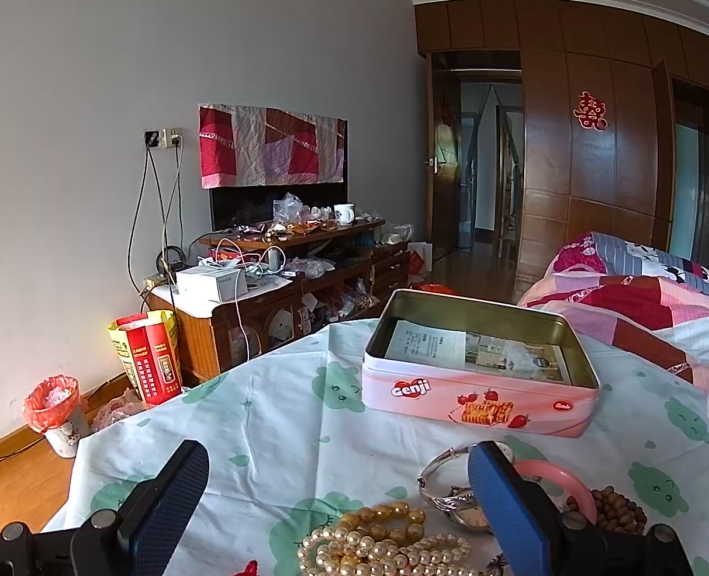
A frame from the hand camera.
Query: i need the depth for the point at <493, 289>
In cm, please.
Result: approximately 269.7 cm
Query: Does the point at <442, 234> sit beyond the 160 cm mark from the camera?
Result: yes
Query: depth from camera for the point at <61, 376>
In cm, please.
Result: approximately 95.5 cm
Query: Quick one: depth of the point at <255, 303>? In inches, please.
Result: approximately 47.3 in
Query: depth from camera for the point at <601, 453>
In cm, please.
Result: approximately 21.4 cm
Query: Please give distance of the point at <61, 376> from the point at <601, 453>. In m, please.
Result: approximately 1.474 m
